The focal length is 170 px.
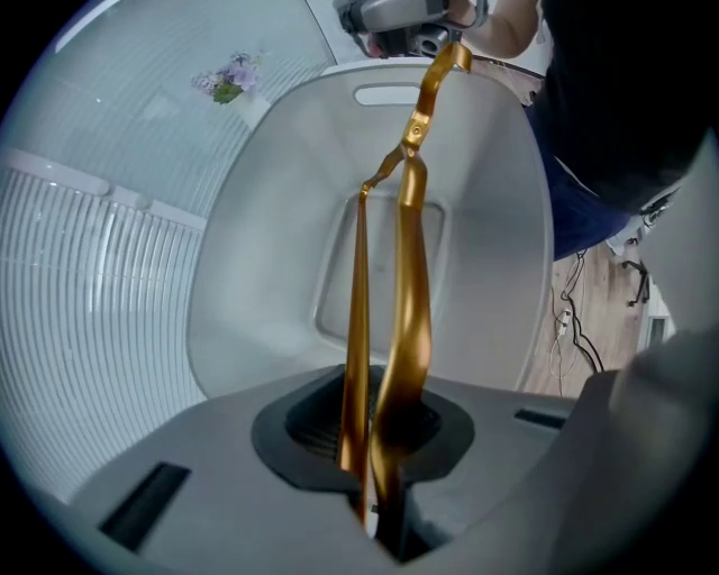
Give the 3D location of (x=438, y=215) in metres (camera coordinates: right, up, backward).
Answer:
(0.157, 0.143, -0.310)

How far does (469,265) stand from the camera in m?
0.289

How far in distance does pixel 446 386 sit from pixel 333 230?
1.281ft

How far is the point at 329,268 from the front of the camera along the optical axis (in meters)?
0.369

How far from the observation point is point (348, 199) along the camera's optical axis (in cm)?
35.9

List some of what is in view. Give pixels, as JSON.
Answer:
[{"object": "container", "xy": [260, 259]}]

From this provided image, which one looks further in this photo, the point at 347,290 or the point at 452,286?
the point at 347,290

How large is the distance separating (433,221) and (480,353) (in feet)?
0.886

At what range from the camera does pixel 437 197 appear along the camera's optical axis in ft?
1.009

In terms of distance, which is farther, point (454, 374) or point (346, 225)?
point (346, 225)

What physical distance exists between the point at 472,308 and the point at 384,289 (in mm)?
171

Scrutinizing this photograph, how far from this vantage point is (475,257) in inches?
11.24

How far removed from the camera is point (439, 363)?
28.8 centimetres

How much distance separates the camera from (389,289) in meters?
0.330

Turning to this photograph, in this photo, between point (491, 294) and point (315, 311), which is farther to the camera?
point (315, 311)

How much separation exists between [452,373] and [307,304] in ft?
1.090

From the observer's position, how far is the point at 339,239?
0.365 m

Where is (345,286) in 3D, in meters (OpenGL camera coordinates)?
(-0.031, -0.003, -0.356)
